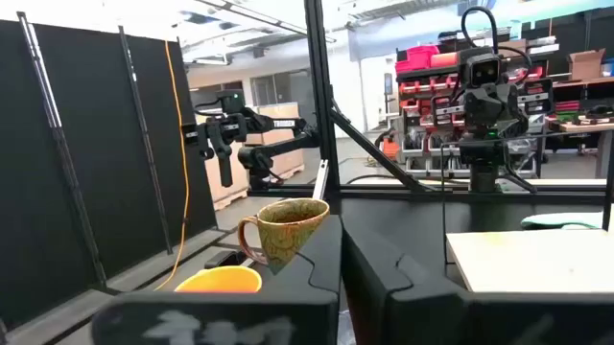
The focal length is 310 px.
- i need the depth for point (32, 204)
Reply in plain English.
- The depth of point (32, 204) is 191 centimeters.
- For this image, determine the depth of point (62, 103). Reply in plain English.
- The camera is separated from point (62, 103) by 205 centimeters.
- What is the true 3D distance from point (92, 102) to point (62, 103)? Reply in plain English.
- Point (92, 102) and point (62, 103) sit about 18 centimeters from each other.
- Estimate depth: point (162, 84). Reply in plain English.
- The z-distance from the camera to point (162, 84) is 265 centimeters.
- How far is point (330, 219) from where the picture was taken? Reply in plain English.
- Measured from the camera, point (330, 219) is 10 centimeters away.
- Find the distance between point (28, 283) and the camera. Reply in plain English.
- As far as I can tell, point (28, 283) is 188 centimeters from the camera.
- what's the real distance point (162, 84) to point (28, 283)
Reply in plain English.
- The segment joining point (162, 84) and point (28, 283) has a length of 170 centimeters.
